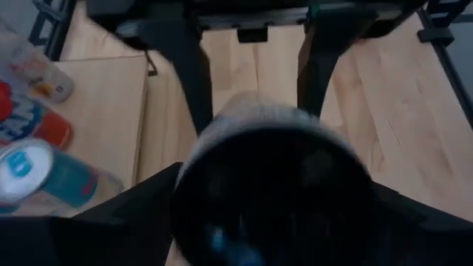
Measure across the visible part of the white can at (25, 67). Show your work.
Real span: about 4.5 cm
Opposite edges: (17, 77), (40, 51)
Apparent span = sqrt((40 - 17)^2 + (77 - 51)^2) = 35 px
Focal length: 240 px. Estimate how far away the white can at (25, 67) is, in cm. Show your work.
Distance = focal length * real span / apparent span = 240 * 4.5 / 35 = 30.9 cm
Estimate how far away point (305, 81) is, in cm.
13.0
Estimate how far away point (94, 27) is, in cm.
50.1
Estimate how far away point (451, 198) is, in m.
0.342
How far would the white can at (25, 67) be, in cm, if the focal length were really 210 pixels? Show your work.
Distance = focal length * real span / apparent span = 210 * 4.5 / 35 = 27.0 cm
